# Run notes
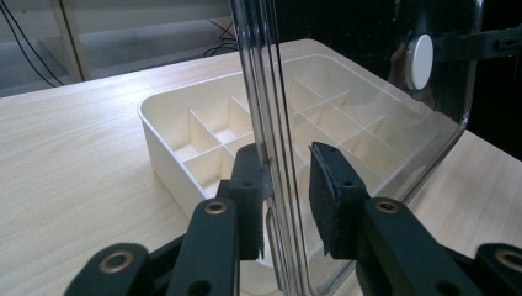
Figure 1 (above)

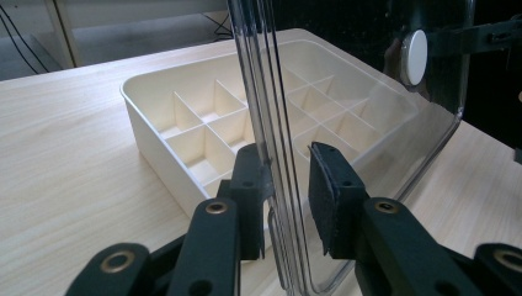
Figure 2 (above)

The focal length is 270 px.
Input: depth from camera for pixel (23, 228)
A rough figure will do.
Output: 21 cm.
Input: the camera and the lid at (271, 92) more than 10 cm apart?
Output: No.
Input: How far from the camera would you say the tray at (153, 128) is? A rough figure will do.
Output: 21 cm.
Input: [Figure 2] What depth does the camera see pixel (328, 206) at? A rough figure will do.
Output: 8 cm.
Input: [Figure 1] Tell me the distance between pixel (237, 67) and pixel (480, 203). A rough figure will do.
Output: 42 cm.
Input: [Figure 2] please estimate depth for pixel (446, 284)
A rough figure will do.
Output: 5 cm.
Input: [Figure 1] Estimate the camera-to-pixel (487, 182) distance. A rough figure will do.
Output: 39 cm.
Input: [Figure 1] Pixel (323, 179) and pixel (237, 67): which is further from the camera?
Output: Pixel (237, 67).
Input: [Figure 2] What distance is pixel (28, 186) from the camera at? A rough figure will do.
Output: 24 cm.
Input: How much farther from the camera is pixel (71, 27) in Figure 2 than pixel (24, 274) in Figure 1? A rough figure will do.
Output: 101 cm.
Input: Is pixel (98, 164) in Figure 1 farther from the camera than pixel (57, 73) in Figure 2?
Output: No.
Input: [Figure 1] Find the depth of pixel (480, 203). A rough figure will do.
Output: 35 cm.
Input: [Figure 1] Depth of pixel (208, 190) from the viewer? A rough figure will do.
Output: 28 cm.
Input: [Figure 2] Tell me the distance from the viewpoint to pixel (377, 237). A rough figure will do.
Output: 6 cm.
